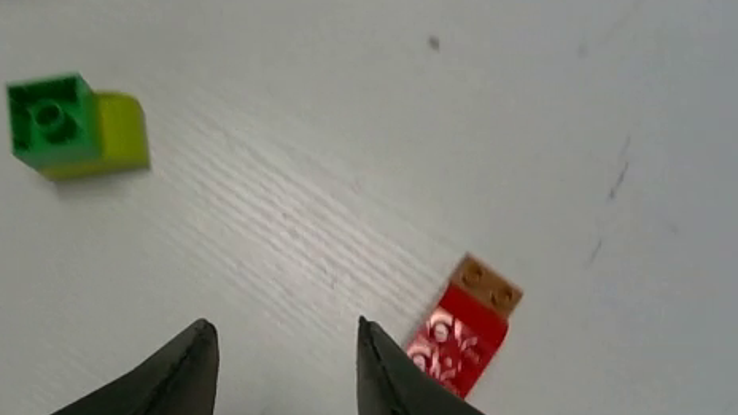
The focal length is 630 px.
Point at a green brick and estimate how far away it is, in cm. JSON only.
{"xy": [51, 110], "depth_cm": 26.6}
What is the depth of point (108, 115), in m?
0.276
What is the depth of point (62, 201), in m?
0.298
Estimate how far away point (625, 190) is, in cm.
29.8
